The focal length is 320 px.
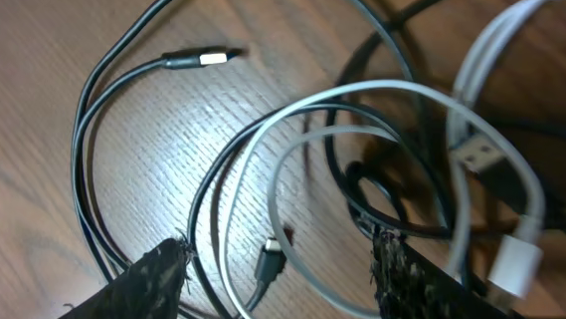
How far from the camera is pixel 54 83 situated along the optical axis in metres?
0.193

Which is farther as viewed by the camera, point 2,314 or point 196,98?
point 2,314

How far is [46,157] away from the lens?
0.688 feet

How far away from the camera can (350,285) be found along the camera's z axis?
0.166 m

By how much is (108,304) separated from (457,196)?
0.131 meters

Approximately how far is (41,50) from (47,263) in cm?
15.4

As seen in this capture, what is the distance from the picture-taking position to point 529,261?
10.4 cm

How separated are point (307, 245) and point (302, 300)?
33 mm

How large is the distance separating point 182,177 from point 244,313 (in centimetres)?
8.3

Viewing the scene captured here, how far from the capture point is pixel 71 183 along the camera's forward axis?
202 mm

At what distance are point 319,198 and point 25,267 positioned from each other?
0.243 meters

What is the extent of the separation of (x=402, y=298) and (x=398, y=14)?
0.111 m

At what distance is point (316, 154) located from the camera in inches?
6.11

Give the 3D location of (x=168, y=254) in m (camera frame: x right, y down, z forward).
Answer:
(-0.031, 0.026, 0.087)

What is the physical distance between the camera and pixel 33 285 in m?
0.246

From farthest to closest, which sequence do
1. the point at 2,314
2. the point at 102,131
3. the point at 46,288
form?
the point at 2,314 → the point at 46,288 → the point at 102,131

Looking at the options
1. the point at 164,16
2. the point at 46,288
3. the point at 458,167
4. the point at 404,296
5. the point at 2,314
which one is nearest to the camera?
the point at 404,296

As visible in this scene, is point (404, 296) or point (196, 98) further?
point (196, 98)

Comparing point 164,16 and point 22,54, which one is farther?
point 22,54

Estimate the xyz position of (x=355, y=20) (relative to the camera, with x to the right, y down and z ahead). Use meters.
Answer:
(0.031, -0.059, 0.137)

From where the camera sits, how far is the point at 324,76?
14.6cm

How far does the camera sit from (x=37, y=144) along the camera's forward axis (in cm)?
20.9

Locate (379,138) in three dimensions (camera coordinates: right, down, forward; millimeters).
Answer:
(43, -10, 145)
